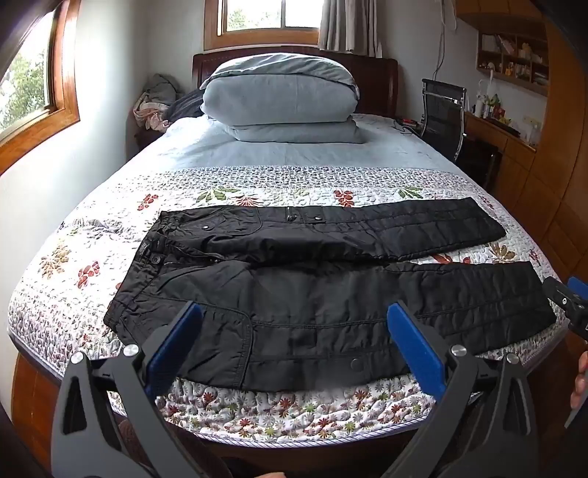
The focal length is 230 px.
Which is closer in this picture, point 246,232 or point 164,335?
point 164,335

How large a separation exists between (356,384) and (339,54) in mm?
2237

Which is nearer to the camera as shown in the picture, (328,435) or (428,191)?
(328,435)

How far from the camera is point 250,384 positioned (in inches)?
9.44

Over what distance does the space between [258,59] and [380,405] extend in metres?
1.31

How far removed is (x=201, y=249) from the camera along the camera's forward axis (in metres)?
0.40

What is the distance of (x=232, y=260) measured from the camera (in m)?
0.38

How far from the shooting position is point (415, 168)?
2.582ft

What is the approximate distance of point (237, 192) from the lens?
2.048 feet

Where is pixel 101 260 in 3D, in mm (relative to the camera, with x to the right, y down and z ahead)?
(-456, 38, 393)

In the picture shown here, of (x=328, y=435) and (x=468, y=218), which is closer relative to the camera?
(x=328, y=435)

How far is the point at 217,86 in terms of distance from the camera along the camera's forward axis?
0.83 meters

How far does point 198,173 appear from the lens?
2.404ft

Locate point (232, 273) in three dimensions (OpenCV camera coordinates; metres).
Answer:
(-0.101, 0.049, 0.361)

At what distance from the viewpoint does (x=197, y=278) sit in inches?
13.35

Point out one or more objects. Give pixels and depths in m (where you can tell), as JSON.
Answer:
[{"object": "office chair", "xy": [441, 114], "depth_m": 1.304}, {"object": "wooden desk", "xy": [504, 140]}, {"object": "floral quilt", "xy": [74, 294]}]

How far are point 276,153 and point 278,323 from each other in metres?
0.73

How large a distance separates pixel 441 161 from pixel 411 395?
1.04m
